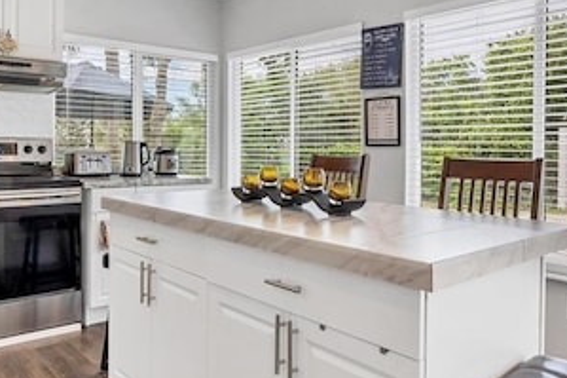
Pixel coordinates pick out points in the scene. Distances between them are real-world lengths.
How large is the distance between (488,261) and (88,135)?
3.49 m

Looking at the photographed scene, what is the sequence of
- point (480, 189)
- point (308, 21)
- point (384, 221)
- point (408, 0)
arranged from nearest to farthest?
point (384, 221)
point (480, 189)
point (408, 0)
point (308, 21)

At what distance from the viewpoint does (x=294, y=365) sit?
154cm

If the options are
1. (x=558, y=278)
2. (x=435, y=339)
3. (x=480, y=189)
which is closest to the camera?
(x=435, y=339)

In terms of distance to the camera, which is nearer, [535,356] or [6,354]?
[535,356]

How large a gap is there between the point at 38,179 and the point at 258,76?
7.19 feet

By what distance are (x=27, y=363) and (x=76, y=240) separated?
0.81m

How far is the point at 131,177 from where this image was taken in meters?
3.93

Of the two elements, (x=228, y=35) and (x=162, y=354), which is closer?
(x=162, y=354)

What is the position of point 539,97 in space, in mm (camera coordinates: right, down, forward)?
(1336, -499, 2919)

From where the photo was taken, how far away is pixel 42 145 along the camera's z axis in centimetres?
377

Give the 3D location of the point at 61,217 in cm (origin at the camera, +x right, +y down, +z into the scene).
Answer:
(-144, 18, 333)

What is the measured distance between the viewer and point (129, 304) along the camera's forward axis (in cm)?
228

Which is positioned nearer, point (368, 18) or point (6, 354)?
point (6, 354)

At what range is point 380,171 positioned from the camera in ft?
12.2

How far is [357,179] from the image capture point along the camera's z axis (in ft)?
9.15

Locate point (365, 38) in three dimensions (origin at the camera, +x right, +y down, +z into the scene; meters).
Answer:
(0.56, -1.06, 3.69)

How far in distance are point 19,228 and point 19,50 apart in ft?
3.85

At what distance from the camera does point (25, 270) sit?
10.5 feet

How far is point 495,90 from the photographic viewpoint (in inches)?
123

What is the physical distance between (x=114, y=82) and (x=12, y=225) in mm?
1585

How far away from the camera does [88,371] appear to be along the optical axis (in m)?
2.85

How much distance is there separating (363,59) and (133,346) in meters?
2.44
